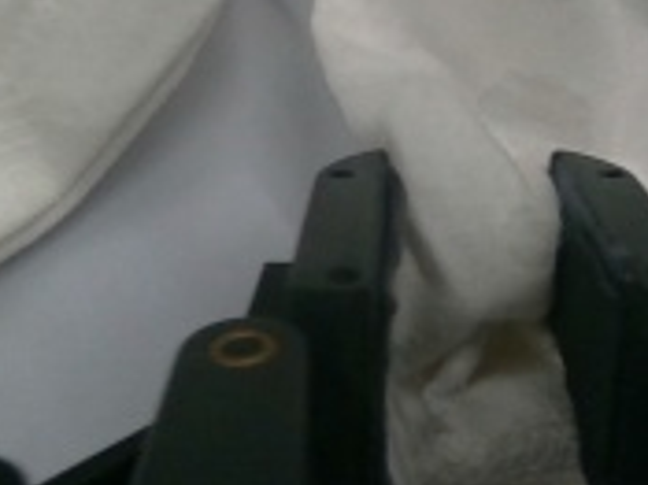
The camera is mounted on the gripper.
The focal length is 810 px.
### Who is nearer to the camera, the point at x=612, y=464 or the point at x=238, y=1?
The point at x=612, y=464

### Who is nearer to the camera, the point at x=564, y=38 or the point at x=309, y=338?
The point at x=309, y=338

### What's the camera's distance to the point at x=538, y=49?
109mm

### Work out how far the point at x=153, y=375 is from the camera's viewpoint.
110mm

